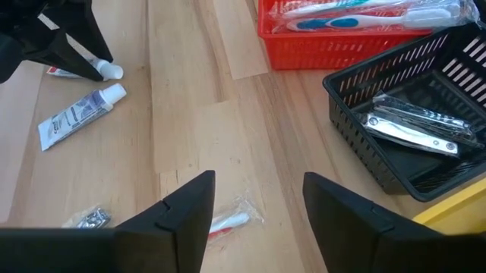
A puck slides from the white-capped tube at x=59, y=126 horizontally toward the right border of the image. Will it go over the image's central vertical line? yes
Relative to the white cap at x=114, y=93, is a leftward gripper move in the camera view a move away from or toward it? toward
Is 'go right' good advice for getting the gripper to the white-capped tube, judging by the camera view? no
